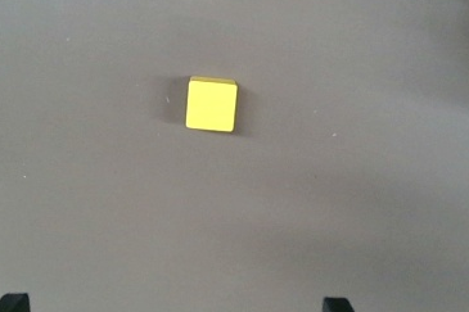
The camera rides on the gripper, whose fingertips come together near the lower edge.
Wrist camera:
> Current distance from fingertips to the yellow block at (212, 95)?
approximately 377 mm
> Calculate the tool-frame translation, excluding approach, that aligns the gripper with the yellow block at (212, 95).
right by 13 mm, then up by 52 mm
